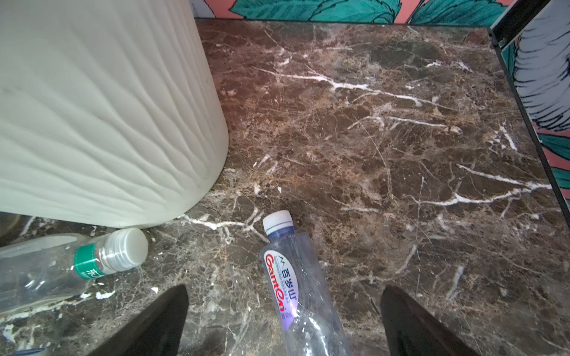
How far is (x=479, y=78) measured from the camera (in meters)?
0.328

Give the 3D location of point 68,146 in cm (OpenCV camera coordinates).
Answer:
(-11.6, -2.0, 10.8)

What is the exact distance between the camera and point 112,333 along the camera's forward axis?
0.215 meters

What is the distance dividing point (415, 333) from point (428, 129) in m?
0.313

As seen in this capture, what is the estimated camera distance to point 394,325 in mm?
80

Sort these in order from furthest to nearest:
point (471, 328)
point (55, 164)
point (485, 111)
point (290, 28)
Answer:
point (290, 28), point (485, 111), point (471, 328), point (55, 164)

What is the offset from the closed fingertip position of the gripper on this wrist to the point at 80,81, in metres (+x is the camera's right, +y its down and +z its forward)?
(-0.095, -0.096, 0.000)

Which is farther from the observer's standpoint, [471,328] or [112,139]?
[471,328]

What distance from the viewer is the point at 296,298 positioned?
174mm

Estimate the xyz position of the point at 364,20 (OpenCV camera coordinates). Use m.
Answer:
(0.169, -0.315, 0.411)

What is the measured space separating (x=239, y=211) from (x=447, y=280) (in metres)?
0.256

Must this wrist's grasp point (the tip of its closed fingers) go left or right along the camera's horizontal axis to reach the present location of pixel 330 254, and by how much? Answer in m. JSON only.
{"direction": "right", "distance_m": 0.059}

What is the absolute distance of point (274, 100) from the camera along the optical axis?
0.320 m

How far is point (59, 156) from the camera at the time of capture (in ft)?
0.360

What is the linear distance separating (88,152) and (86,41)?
5.8cm

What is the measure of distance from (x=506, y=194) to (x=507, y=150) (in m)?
0.066

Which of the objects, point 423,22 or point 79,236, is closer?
point 79,236

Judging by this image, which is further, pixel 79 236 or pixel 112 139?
pixel 79 236

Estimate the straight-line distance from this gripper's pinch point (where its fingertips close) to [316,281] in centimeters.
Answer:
10.1

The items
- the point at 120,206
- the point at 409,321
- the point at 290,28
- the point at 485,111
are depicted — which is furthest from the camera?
the point at 290,28

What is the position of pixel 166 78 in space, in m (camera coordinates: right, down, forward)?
(-0.079, -0.067, 0.135)

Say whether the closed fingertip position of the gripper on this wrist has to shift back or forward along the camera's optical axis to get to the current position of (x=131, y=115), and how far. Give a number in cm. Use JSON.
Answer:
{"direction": "forward", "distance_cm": 3.0}

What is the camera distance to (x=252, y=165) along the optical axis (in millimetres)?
282

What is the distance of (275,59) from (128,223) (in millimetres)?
319

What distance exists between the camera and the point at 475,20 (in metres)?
0.395

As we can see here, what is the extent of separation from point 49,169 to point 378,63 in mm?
420

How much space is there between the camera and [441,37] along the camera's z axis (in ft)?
1.186
